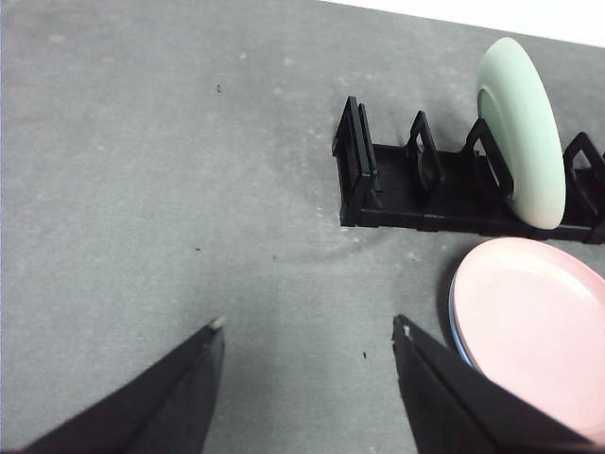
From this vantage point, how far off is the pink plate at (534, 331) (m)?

0.417 m

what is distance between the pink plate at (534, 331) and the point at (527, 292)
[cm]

4.3 cm

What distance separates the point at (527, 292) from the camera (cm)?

44.2 cm

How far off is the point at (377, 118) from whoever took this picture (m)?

0.573 m

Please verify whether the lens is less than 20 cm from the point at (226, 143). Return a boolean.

false

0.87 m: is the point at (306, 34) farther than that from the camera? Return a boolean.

false

